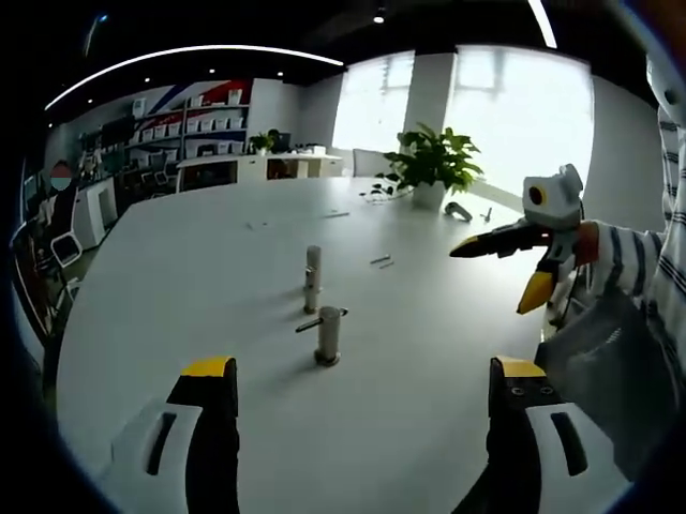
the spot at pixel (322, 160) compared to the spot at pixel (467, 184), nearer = The spot at pixel (467, 184).
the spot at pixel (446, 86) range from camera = 2.000 m.
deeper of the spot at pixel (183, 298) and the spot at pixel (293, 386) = The spot at pixel (183, 298).
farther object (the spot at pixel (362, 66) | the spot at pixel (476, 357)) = The spot at pixel (362, 66).
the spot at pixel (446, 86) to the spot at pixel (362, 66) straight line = 1.941 m.
